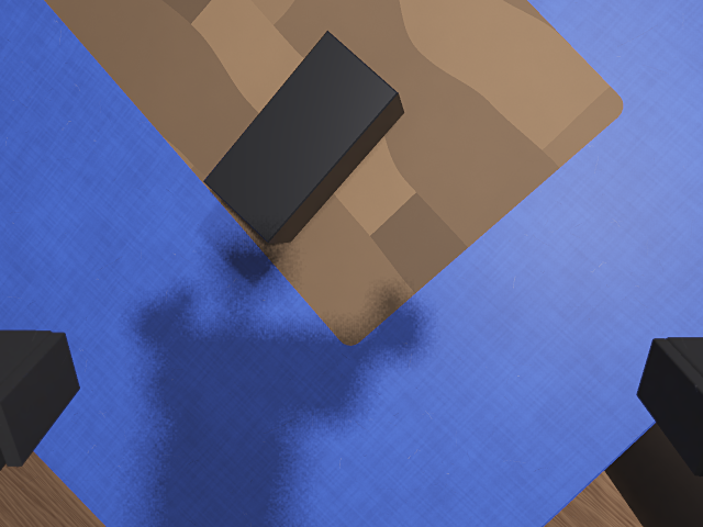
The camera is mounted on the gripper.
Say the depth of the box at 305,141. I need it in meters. The camera sees the box at 305,141 at a depth of 0.275 meters.
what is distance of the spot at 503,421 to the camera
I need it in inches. The spot at 503,421 is at a depth of 12.1 inches.
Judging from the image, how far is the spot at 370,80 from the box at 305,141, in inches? Between the spot at 370,80 and the box at 305,141, the distance is 1.8 inches.
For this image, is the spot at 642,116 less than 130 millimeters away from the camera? no
